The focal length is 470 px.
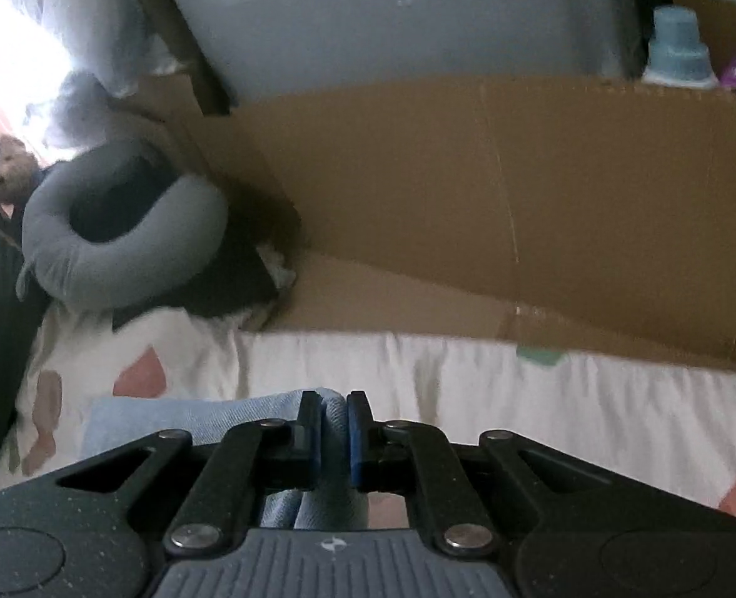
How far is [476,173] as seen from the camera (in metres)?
0.364

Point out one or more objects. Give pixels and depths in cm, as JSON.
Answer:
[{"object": "small plush toy", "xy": [4, 167], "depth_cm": 51.1}]

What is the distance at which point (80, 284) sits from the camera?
0.468m

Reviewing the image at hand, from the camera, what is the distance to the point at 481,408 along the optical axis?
357mm

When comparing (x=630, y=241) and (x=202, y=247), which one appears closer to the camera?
(x=630, y=241)

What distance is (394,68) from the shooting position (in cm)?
36.9

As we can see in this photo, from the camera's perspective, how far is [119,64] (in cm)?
44.8

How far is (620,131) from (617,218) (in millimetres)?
70

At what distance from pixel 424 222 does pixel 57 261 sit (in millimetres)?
428

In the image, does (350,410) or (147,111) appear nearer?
(350,410)

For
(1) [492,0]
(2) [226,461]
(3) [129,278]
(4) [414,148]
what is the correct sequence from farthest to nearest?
(3) [129,278] → (4) [414,148] → (1) [492,0] → (2) [226,461]

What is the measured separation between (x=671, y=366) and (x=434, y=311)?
239mm

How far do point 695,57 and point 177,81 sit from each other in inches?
20.84

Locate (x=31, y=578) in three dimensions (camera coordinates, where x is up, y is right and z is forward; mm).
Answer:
(-35, -40, 38)

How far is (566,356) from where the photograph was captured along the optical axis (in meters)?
0.358

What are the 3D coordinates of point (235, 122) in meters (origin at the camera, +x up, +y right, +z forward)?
(0.200, -0.149, 0.489)

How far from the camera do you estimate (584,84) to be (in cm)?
25.6

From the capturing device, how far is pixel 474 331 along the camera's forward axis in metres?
0.432
